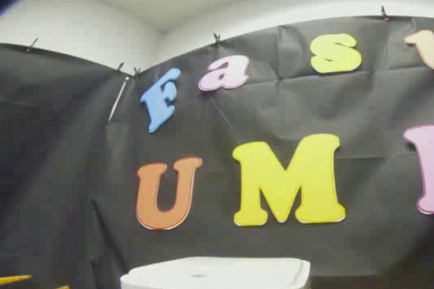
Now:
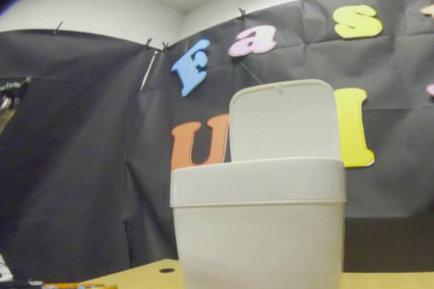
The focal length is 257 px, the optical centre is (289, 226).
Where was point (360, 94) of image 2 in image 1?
[333, 141]
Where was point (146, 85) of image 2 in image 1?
[114, 116]
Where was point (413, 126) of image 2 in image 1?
[387, 177]
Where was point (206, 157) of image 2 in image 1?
[172, 204]
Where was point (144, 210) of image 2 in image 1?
[111, 254]
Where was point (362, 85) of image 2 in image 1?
[335, 130]
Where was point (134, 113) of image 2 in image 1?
[102, 147]
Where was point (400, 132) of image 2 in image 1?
[373, 184]
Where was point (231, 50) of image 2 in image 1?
[201, 83]
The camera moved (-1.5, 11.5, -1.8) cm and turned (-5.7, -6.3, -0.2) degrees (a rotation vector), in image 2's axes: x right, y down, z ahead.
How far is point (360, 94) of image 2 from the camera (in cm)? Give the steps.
Match in image 1: (333, 141)
Lens distortion: too large to triangulate
Estimated depth ≈ 71.3 cm
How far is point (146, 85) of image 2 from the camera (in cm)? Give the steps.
Match in image 1: (114, 116)
Lens distortion: too large to triangulate
Estimated depth ≈ 102.6 cm
